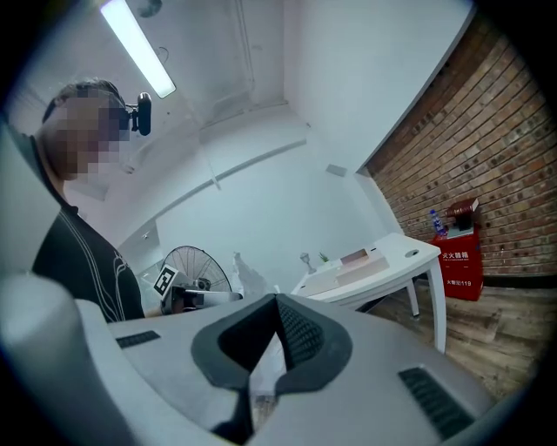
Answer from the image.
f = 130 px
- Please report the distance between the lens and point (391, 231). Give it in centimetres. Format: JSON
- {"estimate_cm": 108.3}
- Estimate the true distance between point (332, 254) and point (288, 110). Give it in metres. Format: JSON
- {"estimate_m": 1.999}
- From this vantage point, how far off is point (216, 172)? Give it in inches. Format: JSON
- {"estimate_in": 54.2}
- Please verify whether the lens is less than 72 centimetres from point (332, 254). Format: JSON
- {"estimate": false}
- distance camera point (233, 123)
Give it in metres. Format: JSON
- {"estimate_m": 1.515}
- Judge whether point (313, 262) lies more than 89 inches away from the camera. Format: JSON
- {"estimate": false}
